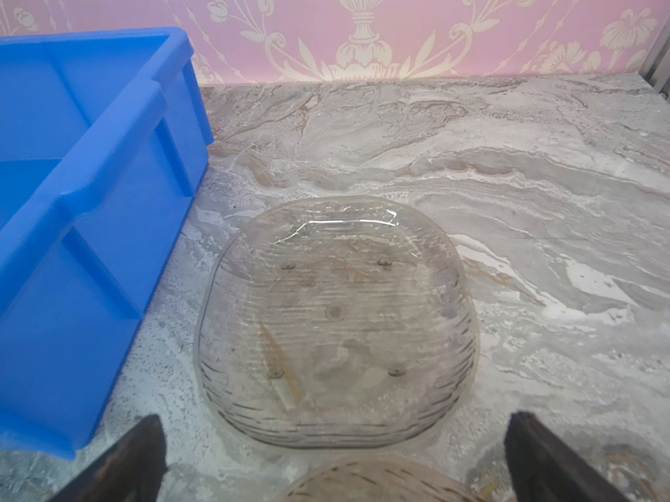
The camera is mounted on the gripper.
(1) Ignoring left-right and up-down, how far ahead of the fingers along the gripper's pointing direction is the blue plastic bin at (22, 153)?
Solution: approximately 25.1 cm
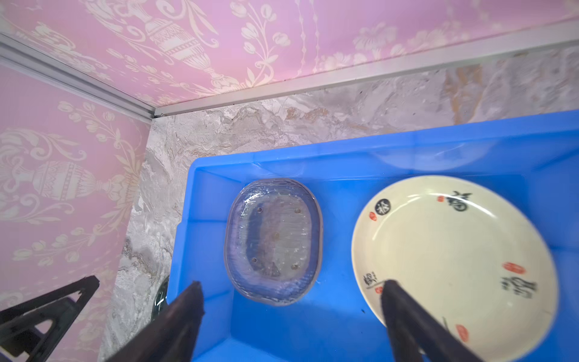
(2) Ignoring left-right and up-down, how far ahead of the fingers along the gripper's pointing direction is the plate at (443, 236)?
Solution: approximately 9.0 cm
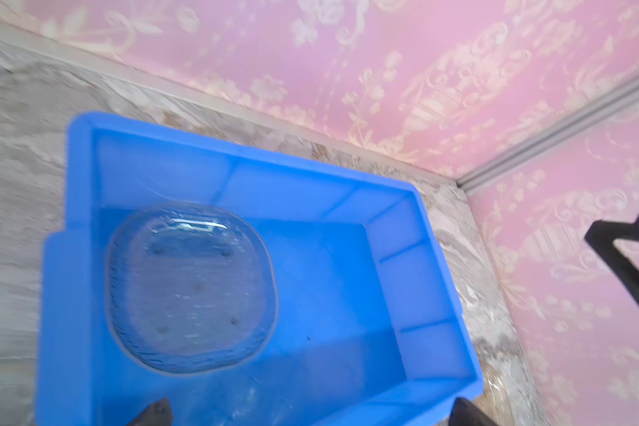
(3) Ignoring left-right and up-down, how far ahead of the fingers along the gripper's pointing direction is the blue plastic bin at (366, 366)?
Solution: approximately 19.2 cm
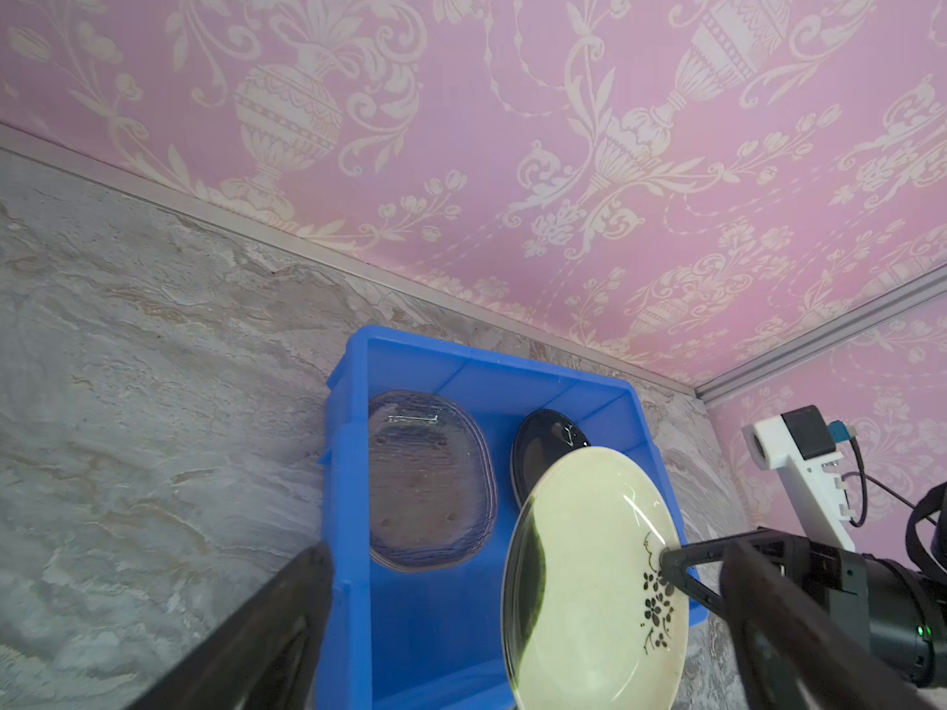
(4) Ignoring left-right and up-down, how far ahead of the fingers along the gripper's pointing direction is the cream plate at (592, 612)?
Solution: approximately 9.7 cm
